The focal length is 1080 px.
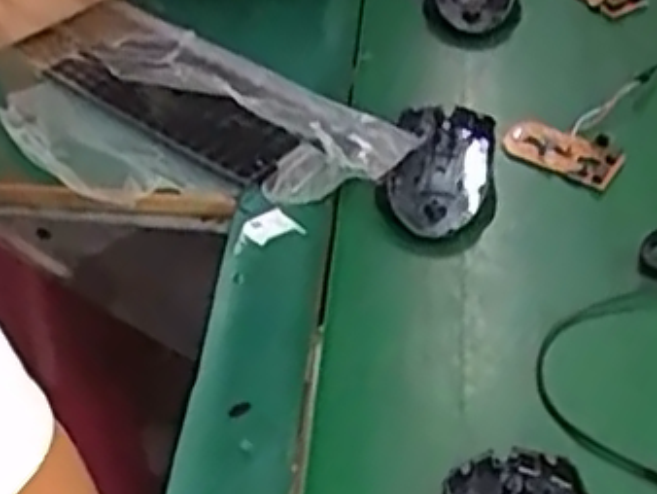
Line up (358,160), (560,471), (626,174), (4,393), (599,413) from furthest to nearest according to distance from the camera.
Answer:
(626,174) > (358,160) > (599,413) > (560,471) > (4,393)

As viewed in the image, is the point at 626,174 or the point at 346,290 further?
the point at 626,174

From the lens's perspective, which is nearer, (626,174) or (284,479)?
(284,479)

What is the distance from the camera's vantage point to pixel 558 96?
85.4 centimetres

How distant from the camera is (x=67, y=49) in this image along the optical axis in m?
0.70

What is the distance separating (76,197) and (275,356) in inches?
6.27

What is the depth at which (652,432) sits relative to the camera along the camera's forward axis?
0.52 metres

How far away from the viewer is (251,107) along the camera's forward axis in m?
0.64

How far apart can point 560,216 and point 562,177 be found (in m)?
0.03

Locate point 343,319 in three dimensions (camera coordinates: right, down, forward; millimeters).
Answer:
(7, 37, 552)

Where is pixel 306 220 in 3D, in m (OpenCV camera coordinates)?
(-0.012, -0.014, 0.589)

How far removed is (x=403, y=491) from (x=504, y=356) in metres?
0.09

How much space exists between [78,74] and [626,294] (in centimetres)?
36.2

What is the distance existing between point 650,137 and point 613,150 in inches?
3.74

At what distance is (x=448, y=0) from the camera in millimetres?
770

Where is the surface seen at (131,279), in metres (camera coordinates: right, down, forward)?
(-0.120, 0.020, 0.673)

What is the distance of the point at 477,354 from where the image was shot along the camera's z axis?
1.706ft

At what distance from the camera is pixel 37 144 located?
2.030 ft

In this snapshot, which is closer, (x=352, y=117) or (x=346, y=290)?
(x=346, y=290)

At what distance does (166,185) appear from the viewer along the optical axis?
2.029ft

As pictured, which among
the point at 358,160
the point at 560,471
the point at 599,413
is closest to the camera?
the point at 560,471

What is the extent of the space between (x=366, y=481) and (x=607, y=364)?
14.4 centimetres

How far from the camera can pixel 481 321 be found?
537 mm
